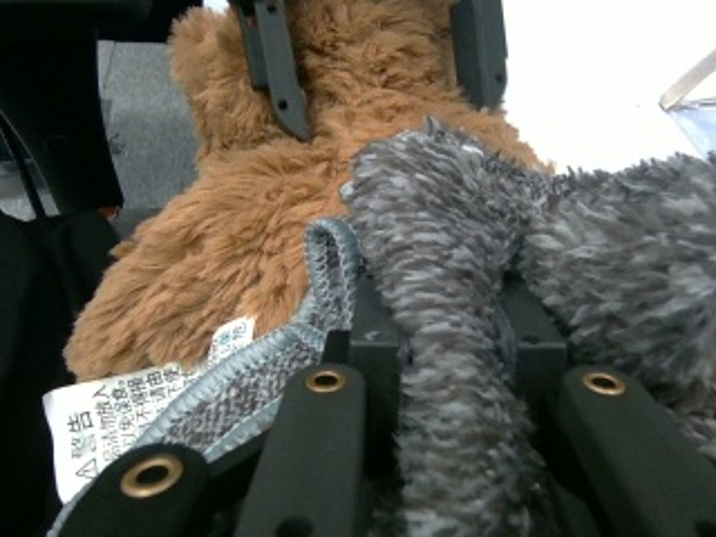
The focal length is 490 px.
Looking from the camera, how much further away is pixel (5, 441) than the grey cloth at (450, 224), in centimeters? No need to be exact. 16
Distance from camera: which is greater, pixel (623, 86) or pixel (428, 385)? pixel (623, 86)
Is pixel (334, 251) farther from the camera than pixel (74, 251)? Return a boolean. false
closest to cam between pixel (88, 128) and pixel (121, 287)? pixel (121, 287)
